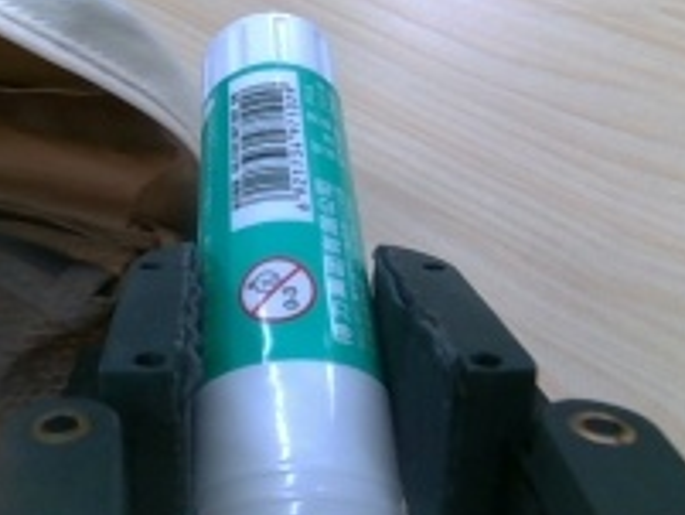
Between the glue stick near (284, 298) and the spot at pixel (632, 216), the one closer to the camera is the glue stick near (284, 298).
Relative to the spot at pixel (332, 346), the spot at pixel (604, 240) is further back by 153 mm.
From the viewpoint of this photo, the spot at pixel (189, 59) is 301 mm away.
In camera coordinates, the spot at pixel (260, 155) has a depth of 125 mm.
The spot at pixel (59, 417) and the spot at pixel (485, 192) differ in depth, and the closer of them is the spot at pixel (59, 417).
